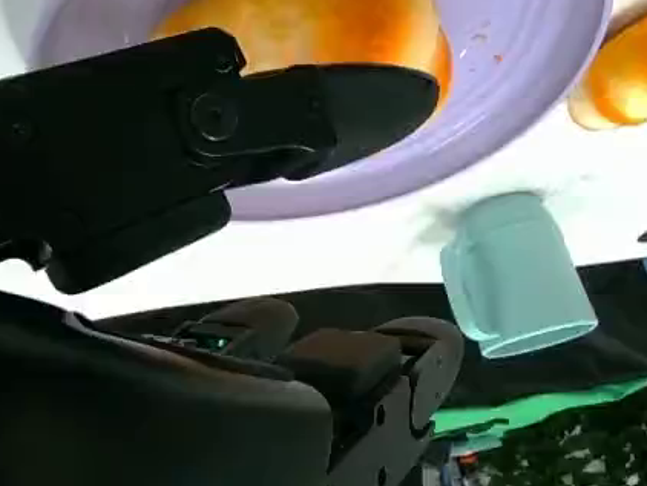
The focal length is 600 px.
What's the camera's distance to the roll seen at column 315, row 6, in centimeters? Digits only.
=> 16.7
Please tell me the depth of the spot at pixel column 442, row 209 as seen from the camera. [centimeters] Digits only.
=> 39.8
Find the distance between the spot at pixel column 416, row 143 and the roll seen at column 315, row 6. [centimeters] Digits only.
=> 12.6
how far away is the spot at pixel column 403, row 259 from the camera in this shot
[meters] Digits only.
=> 0.475
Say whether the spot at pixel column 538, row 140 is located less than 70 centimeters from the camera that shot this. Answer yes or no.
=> yes
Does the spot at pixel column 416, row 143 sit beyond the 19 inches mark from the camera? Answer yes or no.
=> no
